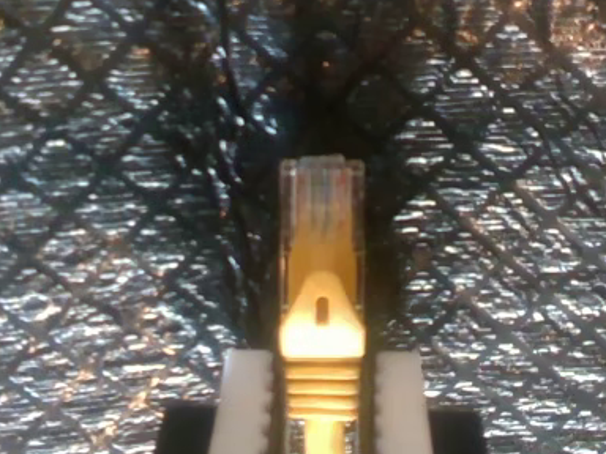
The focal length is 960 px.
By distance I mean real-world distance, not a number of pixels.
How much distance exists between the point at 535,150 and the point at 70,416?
79 mm

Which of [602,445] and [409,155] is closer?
[409,155]

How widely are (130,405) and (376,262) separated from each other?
4.3 centimetres

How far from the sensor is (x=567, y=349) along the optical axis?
5.81 inches

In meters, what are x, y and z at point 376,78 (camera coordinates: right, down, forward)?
(0.010, -0.020, 0.128)

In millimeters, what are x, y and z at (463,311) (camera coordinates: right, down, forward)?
(24, 13, 144)

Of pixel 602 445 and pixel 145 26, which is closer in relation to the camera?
pixel 145 26

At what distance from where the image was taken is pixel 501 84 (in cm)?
12.9

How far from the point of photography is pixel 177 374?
0.480 feet

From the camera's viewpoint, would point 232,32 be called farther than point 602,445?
No

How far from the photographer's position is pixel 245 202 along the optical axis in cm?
13.5

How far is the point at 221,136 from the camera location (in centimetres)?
13.0

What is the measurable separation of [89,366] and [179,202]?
30 millimetres

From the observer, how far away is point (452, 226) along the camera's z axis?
0.138m

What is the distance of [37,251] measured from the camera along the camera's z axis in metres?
0.136

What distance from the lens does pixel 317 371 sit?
4.85 inches

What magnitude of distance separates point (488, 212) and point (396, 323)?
2.2cm

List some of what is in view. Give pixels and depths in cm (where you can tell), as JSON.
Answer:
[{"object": "mat", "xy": [21, 104], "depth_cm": 12.7}, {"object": "small clear plastic plug", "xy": [322, 202]}]
